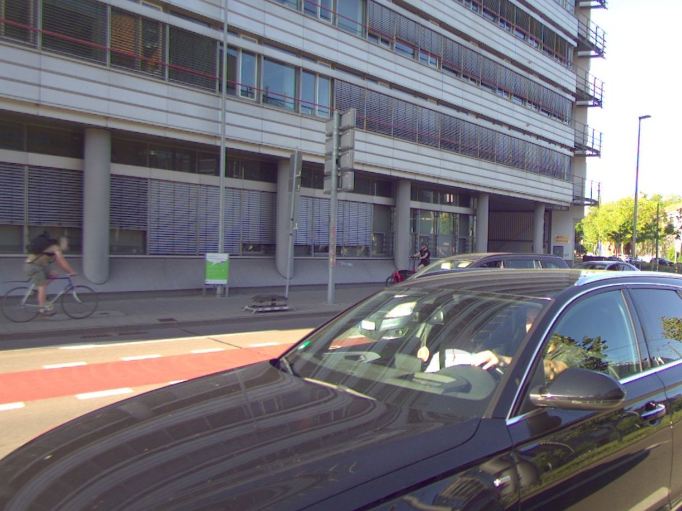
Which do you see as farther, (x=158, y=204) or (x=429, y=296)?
(x=158, y=204)

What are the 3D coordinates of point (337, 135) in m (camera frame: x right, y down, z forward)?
(-0.07, -3.25, 15.74)

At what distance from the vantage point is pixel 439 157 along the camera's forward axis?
23590 millimetres

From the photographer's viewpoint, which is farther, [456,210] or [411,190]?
[456,210]

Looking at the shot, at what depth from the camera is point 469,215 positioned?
27.7 meters

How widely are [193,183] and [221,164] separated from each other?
1.57m

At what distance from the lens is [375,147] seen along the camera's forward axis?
2104cm

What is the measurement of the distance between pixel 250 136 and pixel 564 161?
70.6ft

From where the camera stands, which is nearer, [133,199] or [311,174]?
[133,199]

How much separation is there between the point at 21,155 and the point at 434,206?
52.6ft

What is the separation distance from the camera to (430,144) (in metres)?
23.0

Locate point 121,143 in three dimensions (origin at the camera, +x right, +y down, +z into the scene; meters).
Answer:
(-6.07, -3.03, 16.35)

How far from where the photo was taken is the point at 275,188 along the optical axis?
19.4 m

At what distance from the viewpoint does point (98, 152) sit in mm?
15138

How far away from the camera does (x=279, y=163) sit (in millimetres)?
19158

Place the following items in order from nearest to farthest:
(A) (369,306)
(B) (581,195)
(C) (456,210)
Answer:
(A) (369,306) < (C) (456,210) < (B) (581,195)

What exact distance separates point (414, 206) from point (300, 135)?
765cm

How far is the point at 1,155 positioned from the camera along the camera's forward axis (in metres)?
14.4

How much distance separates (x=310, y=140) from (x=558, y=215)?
23.6 metres

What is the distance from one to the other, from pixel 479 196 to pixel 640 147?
8.86 meters

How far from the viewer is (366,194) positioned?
22.3 m

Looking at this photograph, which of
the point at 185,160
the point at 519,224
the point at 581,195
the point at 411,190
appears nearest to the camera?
the point at 185,160

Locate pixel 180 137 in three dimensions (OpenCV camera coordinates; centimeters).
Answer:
(-440, -318, 1609)
